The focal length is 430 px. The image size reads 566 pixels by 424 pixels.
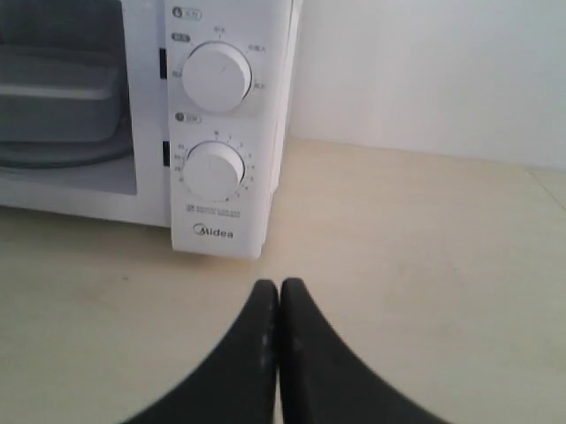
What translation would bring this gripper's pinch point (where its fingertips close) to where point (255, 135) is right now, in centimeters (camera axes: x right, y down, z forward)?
(-1.9, -7.5, 20.6)

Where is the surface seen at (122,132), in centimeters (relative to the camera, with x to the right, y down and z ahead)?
(-17.7, -6.9, 48.9)

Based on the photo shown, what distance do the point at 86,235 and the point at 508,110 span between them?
0.57 meters

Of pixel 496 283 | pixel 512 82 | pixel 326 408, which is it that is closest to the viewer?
pixel 326 408

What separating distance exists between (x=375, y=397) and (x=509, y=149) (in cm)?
68.1

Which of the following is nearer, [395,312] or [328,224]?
[395,312]

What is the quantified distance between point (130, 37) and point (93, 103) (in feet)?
0.53

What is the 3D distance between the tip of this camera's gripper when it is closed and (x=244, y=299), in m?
0.26

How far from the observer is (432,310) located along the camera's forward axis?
382 millimetres

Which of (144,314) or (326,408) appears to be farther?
(144,314)

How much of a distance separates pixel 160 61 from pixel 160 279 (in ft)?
0.60

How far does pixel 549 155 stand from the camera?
655mm

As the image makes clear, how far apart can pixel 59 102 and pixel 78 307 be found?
0.21m

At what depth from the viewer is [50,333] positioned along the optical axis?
32.4 cm

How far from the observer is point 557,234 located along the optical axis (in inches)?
20.10

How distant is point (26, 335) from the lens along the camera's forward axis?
0.32 metres

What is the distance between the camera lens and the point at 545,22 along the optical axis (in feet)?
1.84

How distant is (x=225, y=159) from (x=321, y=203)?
8.57 inches

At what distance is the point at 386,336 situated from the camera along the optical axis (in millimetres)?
350

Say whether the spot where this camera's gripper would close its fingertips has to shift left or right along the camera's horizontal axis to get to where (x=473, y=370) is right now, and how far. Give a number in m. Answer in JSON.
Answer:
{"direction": "right", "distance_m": 0.145}

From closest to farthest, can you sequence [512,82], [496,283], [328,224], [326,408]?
[326,408] → [496,283] → [328,224] → [512,82]

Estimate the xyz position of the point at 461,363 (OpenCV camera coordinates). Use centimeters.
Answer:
(13.7, 13.0, 33.5)

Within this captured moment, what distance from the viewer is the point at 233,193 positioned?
0.35 meters

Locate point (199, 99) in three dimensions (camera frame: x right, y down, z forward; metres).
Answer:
(-0.056, -0.065, 0.301)

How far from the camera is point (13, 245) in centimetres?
40.5

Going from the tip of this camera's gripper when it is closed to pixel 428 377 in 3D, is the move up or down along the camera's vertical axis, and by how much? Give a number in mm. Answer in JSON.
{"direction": "down", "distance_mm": 102}

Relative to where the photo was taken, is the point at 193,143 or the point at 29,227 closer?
the point at 193,143
